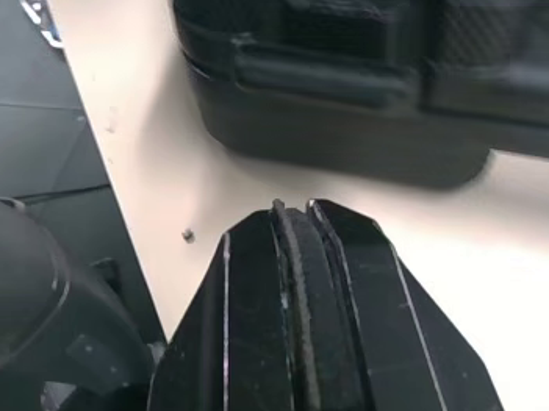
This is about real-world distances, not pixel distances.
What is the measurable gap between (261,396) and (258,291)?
0.013 metres

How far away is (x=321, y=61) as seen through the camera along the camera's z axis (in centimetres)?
13.5

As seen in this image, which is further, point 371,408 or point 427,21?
point 427,21

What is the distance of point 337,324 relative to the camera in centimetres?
6.6

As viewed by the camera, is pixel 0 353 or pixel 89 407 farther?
pixel 89 407

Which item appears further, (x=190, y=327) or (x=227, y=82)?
(x=227, y=82)

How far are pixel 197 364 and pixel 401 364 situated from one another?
0.066 ft

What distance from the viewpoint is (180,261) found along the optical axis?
153 mm

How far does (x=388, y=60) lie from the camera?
0.425 feet

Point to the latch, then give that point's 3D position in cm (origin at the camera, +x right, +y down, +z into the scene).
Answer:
[330, 52], at (1.2, -3.3, 13.3)

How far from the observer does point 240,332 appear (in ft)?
0.211

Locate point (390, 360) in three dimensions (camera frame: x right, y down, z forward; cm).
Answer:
(1.1, 1.5, 6.2)

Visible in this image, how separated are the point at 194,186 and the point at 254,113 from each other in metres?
0.028

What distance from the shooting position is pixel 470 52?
0.123 metres

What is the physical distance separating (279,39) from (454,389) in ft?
0.309

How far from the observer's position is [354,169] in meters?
0.162

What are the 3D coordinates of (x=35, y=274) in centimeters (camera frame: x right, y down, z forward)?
(-15.0, 4.3, 38.2)

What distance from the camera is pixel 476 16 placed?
0.385ft
